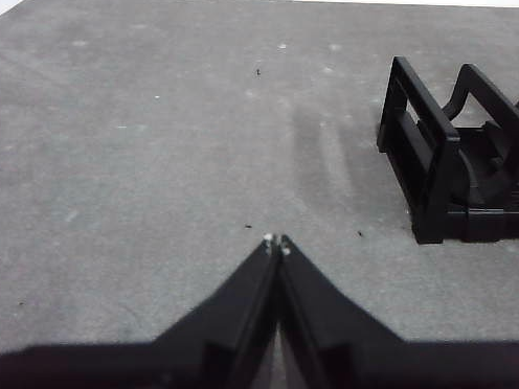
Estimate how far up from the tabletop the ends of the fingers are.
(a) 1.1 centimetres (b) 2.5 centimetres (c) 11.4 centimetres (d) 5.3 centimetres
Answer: c
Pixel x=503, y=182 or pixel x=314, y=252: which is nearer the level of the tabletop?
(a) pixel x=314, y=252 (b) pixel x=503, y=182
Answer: a
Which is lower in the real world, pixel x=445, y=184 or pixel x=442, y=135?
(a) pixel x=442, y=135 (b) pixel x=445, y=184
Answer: b
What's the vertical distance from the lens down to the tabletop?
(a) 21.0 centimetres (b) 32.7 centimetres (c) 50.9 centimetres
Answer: a
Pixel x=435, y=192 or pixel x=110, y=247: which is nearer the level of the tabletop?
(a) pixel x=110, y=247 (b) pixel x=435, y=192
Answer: a
